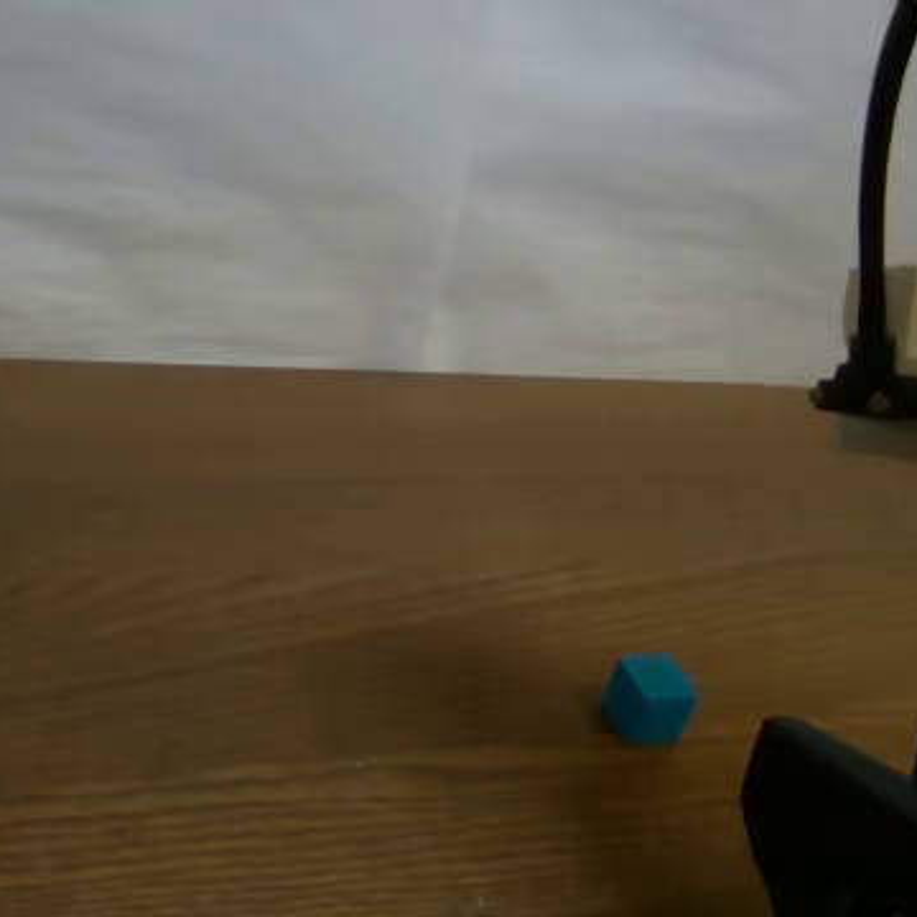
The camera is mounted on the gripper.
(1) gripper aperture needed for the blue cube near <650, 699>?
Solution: Looks like 1.4 inches.
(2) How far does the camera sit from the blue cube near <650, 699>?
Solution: That's 13.8 inches.
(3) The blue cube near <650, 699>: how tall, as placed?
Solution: Its top is 1.0 inches up.
